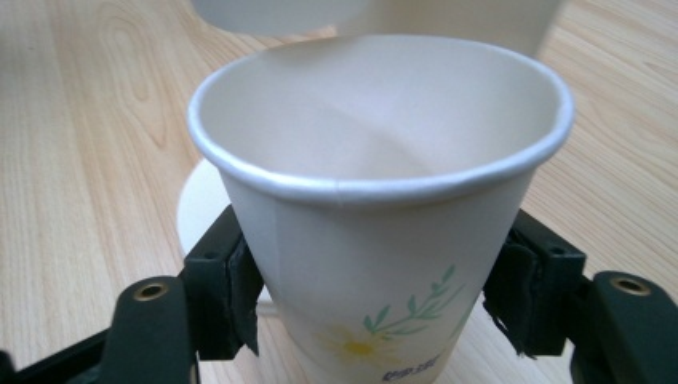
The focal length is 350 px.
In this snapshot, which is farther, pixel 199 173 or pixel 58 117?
pixel 58 117

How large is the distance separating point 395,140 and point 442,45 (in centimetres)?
2.4

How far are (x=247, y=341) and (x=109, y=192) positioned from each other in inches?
5.92

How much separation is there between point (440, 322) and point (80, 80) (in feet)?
0.92

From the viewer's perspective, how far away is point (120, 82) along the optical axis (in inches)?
9.22

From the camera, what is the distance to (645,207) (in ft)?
0.54

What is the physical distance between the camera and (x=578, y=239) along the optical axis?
15.5cm

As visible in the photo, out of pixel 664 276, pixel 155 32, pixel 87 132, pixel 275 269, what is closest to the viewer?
pixel 275 269

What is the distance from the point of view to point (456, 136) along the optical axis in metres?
0.08

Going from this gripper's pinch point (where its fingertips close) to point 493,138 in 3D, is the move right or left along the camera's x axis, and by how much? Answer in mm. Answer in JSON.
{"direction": "right", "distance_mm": 24}

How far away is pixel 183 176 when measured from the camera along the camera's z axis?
0.605ft

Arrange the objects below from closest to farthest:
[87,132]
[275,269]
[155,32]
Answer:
[275,269]
[87,132]
[155,32]

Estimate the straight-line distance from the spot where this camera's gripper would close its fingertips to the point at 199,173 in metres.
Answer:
0.10

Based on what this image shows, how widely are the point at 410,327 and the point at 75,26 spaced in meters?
0.35

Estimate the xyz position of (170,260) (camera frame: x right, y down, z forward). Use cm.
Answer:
(-7.5, 3.0, 15.6)

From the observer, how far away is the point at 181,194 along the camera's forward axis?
0.18 m

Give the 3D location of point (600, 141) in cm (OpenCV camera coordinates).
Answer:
(14.4, -2.8, 18.8)

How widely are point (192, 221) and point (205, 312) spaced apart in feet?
0.31

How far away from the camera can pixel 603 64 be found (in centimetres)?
22.7

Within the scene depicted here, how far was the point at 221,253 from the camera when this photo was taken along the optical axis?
6.9cm

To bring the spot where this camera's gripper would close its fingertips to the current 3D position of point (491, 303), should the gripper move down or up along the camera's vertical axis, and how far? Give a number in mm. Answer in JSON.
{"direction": "down", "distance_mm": 18}

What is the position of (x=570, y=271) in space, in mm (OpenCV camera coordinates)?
(45, 15, 66)

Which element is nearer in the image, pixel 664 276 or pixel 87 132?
pixel 664 276

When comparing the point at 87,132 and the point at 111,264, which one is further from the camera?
the point at 87,132

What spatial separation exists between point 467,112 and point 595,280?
0.04 metres

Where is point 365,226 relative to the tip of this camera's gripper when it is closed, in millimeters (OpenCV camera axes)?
(-5, -4, -68)

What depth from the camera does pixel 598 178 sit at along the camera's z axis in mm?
174
